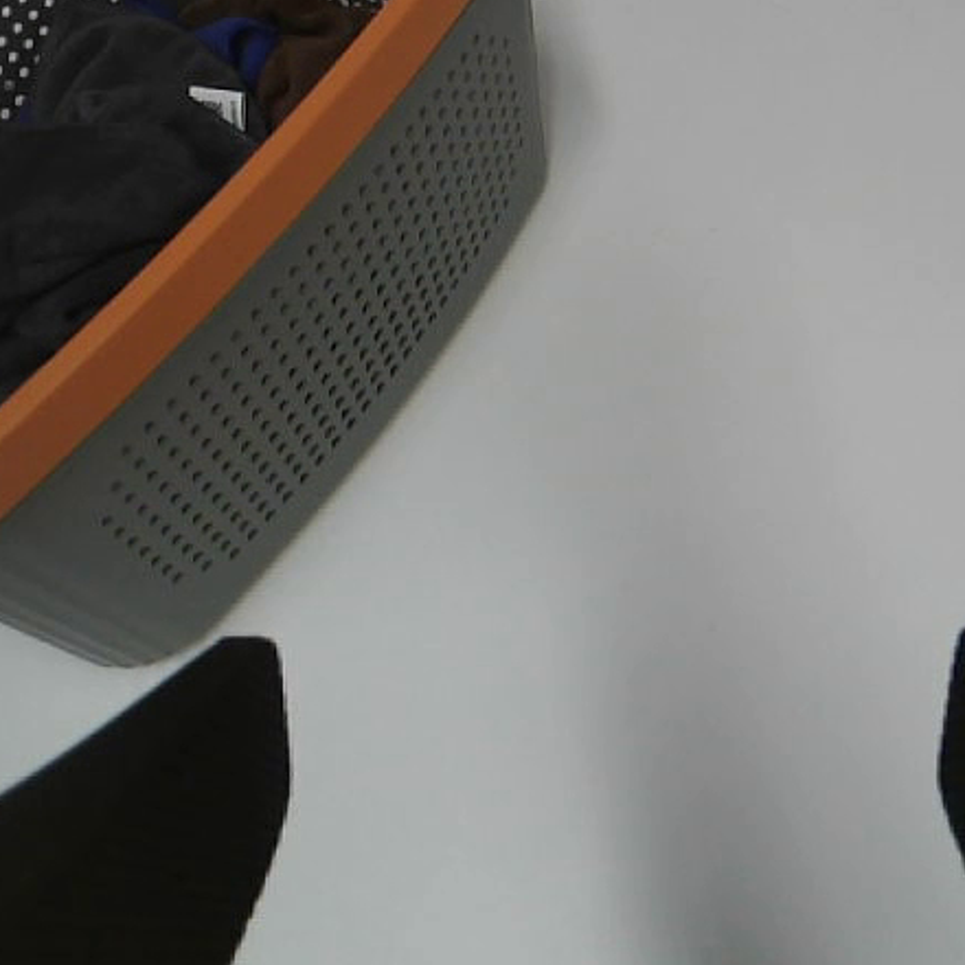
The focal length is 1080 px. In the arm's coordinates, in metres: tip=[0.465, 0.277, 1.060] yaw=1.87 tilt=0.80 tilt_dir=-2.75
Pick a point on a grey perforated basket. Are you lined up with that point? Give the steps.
Grey perforated basket: at (334, 321)
Where the gripper would land, going straight down: (667, 862)
Error right in the picture ~ -0.125 m
Error up in the picture ~ 0.189 m
Picture right, in the arm's axes = (cos(yaw), sin(yaw)) = (cos(1.87), sin(1.87)) = (-0.295, 0.956)
Picture up, in the arm's axes = (-sin(yaw), cos(yaw)) = (-0.956, -0.295)
Move = error right * picture right + error up * picture up = -0.125 * (-0.295, 0.956) + 0.189 * (-0.956, -0.295) = (-0.144, -0.175) m
Goal = tip + move = (0.465, 0.277) + (-0.144, -0.175) = (0.321, 0.102) m
Length of the move = sqrt((-0.144)**2 + (-0.175)**2) = 0.227 m
Lined up (within 0.02 m)? 0.227 >= 0.02, so no
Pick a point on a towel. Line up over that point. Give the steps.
Towel: at (36, 220)
Where the gripper would land, going straight down: (667, 862)
Error right in the picture ~ -0.241 m
Error up in the picture ~ 0.226 m
Picture right, in the arm's axes = (cos(yaw), sin(yaw)) = (cos(1.87), sin(1.87)) = (-0.295, 0.956)
Picture up, in the arm's axes = (-sin(yaw), cos(yaw)) = (-0.956, -0.295)
Move = error right * picture right + error up * picture up = -0.241 * (-0.295, 0.956) + 0.226 * (-0.956, -0.295) = (-0.145, -0.297) m
Goal = tip + move = (0.465, 0.277) + (-0.145, -0.297) = (0.320, -0.020) m
Length of the move = sqrt((-0.145)**2 + (-0.297)**2) = 0.331 m
Already lined up (within 0.02 m)? 0.331 >= 0.02, so no
